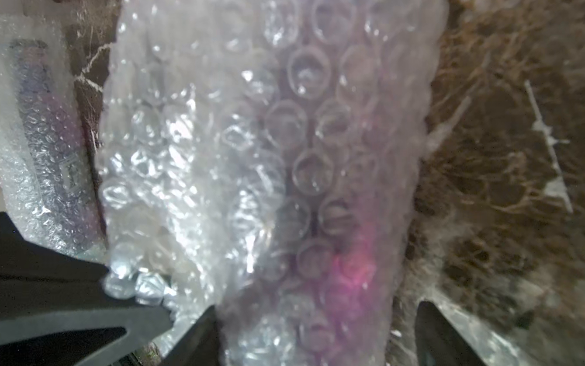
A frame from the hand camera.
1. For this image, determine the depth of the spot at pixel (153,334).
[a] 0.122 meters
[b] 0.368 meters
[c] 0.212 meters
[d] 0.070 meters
[a]
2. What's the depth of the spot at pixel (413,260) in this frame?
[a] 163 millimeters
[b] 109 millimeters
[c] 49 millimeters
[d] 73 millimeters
[b]
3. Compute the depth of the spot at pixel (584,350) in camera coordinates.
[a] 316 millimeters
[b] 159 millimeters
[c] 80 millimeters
[c]
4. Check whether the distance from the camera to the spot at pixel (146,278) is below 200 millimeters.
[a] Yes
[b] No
[a]
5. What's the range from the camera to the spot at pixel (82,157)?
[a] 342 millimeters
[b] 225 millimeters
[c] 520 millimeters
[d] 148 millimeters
[a]
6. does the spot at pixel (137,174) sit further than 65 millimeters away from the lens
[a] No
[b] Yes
[b]
